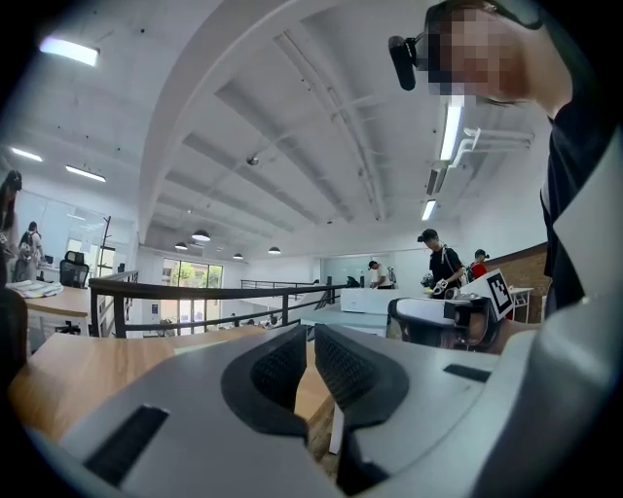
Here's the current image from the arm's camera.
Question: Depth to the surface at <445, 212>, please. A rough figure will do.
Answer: Close to 13 ft.

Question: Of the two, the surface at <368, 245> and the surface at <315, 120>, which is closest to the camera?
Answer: The surface at <315, 120> is nearer.

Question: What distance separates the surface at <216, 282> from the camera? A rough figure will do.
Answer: It's roughly 24 ft from the lens.

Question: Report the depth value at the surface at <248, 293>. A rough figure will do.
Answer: I'd say 4 ft.

